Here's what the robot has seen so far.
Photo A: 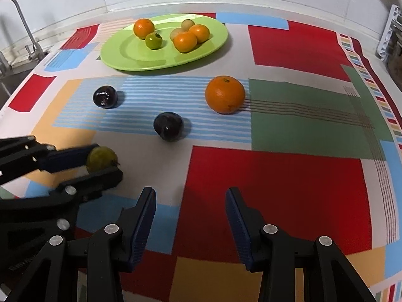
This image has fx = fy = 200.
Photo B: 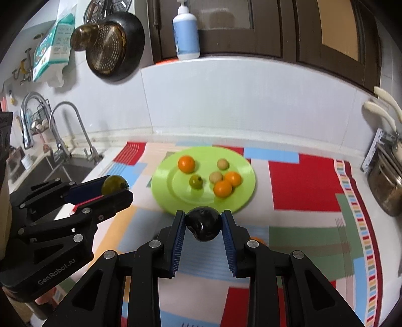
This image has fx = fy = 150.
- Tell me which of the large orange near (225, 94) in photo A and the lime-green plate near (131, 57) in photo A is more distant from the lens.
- The lime-green plate.
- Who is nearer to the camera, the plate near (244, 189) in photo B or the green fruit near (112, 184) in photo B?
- The green fruit.
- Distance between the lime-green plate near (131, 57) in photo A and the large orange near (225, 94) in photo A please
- ~7.3 inches.
